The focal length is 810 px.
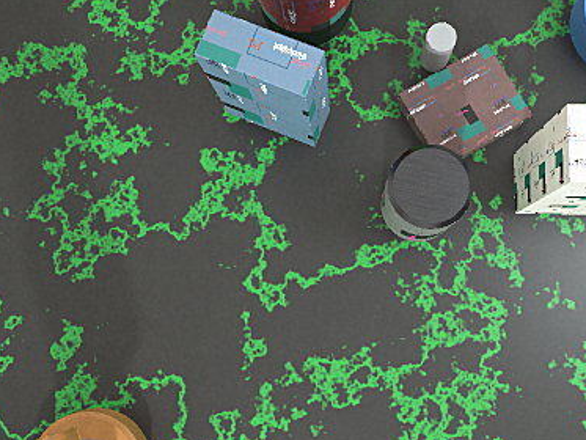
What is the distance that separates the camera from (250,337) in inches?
28.78

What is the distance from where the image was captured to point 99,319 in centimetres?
74.2

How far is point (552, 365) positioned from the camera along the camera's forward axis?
711 millimetres

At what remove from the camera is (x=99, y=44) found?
771 mm

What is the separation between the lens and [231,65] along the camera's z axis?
0.575 metres

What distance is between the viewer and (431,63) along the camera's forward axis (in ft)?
2.374

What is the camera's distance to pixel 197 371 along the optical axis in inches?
28.77

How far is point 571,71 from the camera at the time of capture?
739 mm
